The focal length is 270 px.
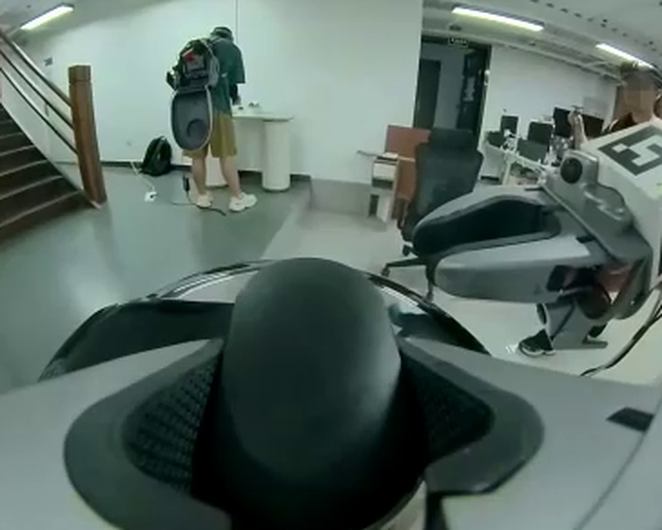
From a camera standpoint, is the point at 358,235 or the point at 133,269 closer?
the point at 133,269

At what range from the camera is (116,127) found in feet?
9.06

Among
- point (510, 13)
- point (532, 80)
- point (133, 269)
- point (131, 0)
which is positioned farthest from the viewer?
point (532, 80)

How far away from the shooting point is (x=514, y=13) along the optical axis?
2.26 metres

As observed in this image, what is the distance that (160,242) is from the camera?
165.8cm

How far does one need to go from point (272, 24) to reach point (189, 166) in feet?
6.51

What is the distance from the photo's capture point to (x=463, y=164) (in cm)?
182.6

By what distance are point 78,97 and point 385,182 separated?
112.98 inches

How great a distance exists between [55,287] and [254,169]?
228.9cm

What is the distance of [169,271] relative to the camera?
144.7cm

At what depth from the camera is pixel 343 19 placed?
2033mm

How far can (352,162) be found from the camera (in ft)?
9.24

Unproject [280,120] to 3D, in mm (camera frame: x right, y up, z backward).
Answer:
(-460, 1321, -2262)

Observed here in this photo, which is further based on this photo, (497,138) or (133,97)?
(497,138)

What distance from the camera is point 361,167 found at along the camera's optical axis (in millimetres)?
2843

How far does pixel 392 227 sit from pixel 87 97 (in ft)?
10.25

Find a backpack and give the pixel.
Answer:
(205, 109)

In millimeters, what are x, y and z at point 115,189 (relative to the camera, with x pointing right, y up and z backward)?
(-2293, 711, -2333)
